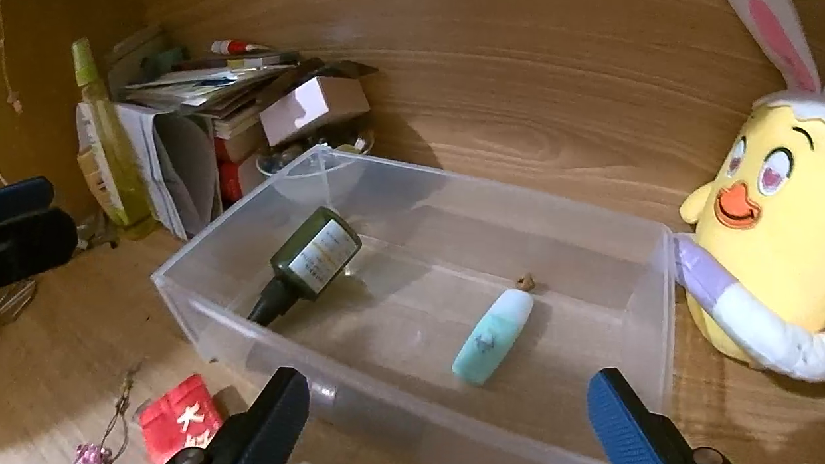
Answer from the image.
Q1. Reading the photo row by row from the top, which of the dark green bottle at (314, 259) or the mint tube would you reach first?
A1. the dark green bottle

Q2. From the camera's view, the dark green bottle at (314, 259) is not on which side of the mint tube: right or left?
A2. right

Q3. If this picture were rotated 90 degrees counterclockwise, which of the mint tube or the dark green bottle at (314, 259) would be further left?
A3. the dark green bottle

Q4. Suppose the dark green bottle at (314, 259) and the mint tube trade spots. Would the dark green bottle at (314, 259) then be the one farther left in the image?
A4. no

